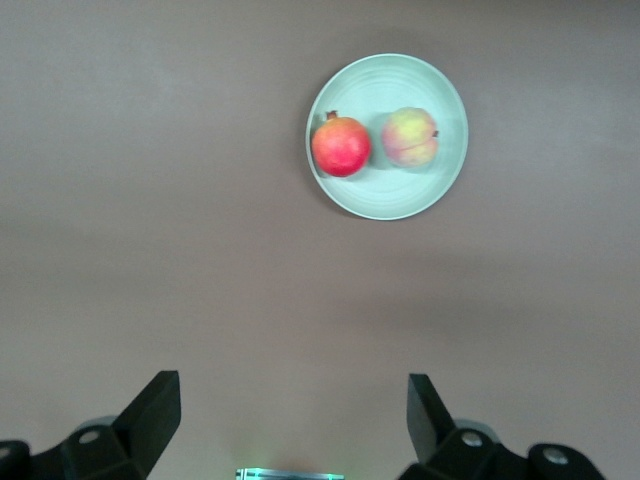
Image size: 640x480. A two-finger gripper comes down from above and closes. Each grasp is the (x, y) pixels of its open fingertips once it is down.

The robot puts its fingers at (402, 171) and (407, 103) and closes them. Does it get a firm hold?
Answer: Yes

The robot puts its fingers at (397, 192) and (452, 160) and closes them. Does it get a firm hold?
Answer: No

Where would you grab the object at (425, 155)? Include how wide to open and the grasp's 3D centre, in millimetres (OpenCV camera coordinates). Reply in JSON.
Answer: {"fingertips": [[404, 103], [412, 171]], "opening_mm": 90, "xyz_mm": [114, -138, 514]}

